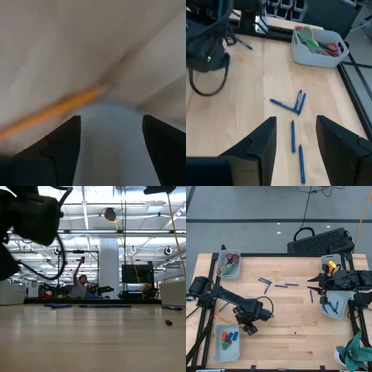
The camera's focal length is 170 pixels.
The approach depth from the fingertips to the orange pencil at pixel column 34, row 120 is about 0.036 metres.
The horizontal offset in the image from the tool tip to the orange pencil at pixel column 34, row 120 is 0.066 metres left.
